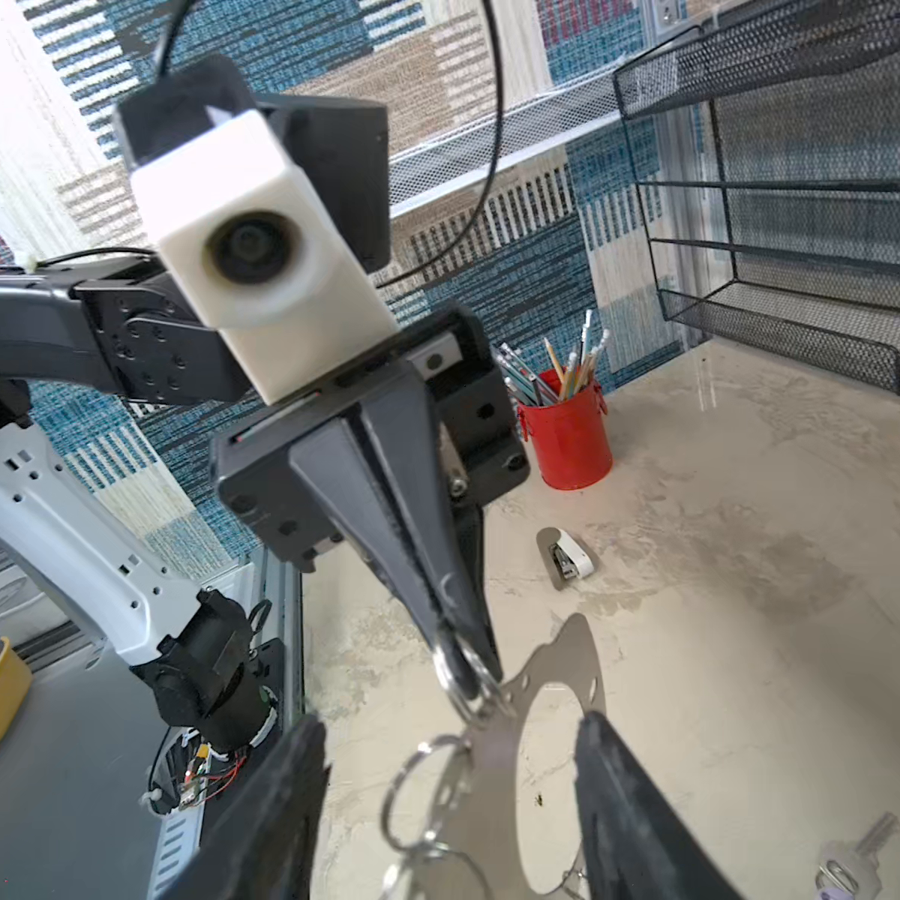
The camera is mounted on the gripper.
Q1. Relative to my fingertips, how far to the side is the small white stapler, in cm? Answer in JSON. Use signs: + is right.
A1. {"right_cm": 11.3}

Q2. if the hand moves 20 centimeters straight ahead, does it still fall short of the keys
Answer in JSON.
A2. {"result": false}

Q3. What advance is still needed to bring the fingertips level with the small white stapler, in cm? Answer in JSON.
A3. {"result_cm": 35.2}

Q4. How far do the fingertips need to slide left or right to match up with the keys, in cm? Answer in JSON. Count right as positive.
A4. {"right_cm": 22.2}

